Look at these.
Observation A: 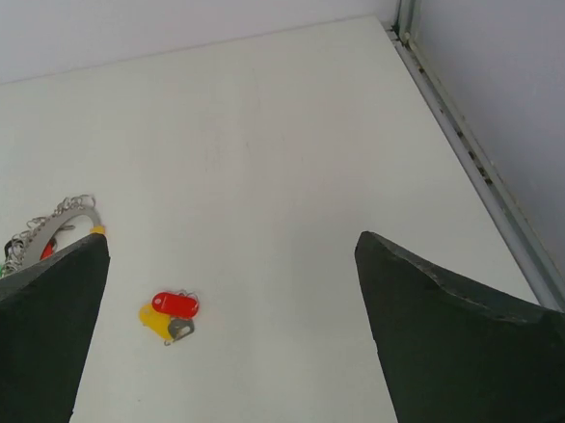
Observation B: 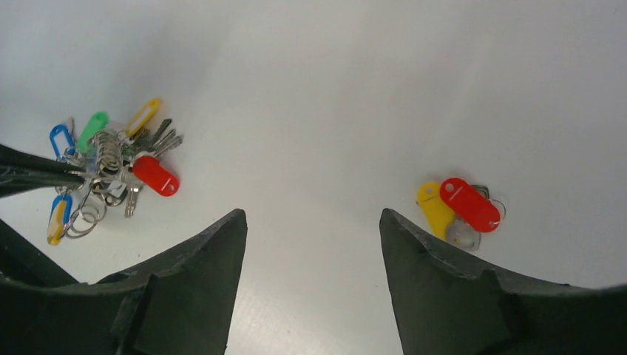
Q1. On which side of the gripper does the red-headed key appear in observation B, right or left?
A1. right

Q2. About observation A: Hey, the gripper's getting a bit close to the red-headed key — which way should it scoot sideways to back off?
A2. right

